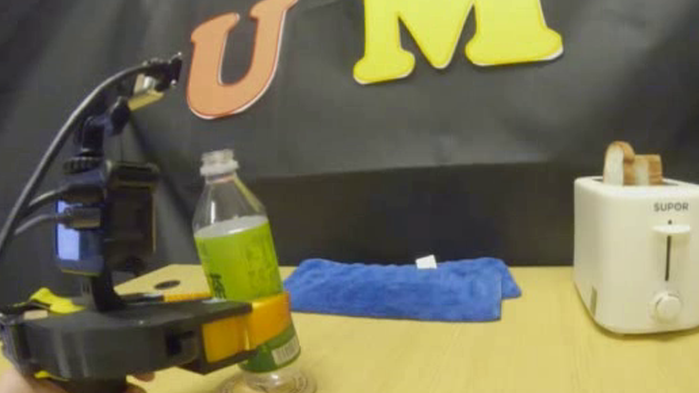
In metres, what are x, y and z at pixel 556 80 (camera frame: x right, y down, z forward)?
(0.300, -0.217, 0.616)

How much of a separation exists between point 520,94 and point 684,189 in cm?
35.4

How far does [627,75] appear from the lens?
1.807 feet

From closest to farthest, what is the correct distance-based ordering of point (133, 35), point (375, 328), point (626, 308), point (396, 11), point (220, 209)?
point (220, 209)
point (626, 308)
point (375, 328)
point (396, 11)
point (133, 35)

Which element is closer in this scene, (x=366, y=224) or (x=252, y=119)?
(x=366, y=224)

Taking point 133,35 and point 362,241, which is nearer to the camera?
point 362,241

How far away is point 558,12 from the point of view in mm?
602

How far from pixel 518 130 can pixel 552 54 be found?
0.499 ft

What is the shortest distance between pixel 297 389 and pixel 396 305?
22.3cm

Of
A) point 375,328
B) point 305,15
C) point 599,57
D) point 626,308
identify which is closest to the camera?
point 626,308

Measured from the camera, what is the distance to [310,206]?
88.4 centimetres

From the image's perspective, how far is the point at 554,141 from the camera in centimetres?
62.5

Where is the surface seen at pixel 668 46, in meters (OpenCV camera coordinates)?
(0.439, -0.287, 0.506)

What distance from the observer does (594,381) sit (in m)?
0.286

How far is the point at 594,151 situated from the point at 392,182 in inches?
13.53

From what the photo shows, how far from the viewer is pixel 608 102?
57.3 cm

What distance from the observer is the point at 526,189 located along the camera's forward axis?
0.657 m

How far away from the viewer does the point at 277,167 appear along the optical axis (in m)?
0.925

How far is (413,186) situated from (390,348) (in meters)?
0.395

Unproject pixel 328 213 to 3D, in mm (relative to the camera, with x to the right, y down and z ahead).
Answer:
(-40, 34, 862)

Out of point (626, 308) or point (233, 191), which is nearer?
point (233, 191)

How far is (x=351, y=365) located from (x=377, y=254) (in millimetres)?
429

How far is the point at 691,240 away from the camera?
332 millimetres
